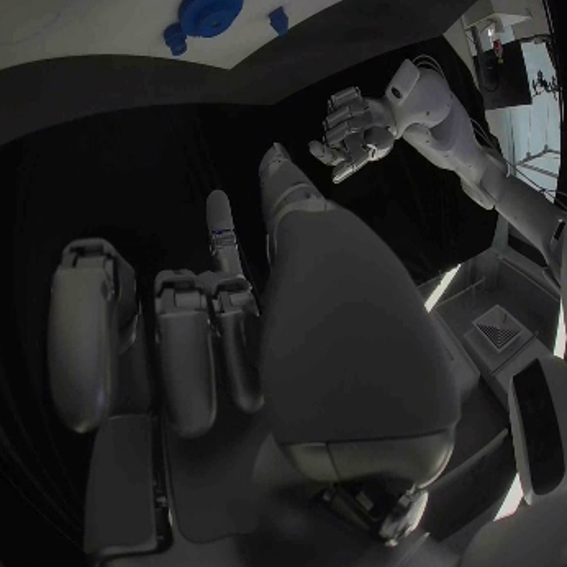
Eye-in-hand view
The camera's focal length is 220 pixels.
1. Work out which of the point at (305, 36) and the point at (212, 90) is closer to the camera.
I'd say the point at (305, 36).
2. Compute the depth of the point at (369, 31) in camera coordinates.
Depth: 30.5 cm.
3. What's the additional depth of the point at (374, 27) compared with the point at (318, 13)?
My estimate is 7.8 cm.
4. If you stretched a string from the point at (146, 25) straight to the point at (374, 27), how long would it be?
That's roughly 41.4 cm.
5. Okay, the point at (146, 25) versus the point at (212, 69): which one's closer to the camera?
the point at (146, 25)
